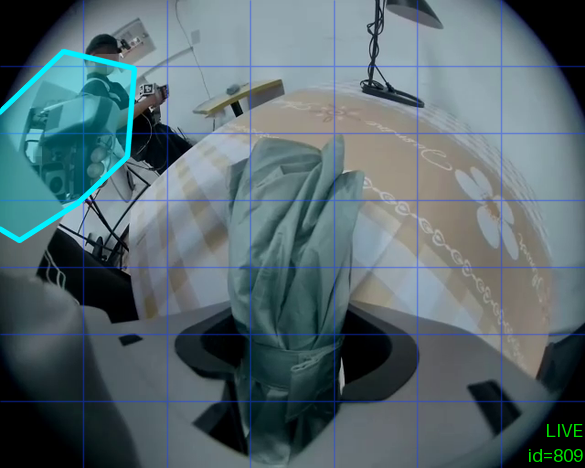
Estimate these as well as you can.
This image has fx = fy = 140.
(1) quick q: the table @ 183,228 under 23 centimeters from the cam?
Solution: Yes.
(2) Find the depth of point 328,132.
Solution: 17.8 centimeters.
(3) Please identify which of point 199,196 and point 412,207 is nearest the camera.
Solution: Point 412,207.
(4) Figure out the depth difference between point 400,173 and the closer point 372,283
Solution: 4.0 centimeters.
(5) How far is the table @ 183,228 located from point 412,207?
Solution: 27.4 centimeters.
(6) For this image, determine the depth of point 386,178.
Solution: 14.0 centimeters.
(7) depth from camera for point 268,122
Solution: 21.1 centimeters.
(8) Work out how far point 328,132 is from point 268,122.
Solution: 11.5 centimeters.
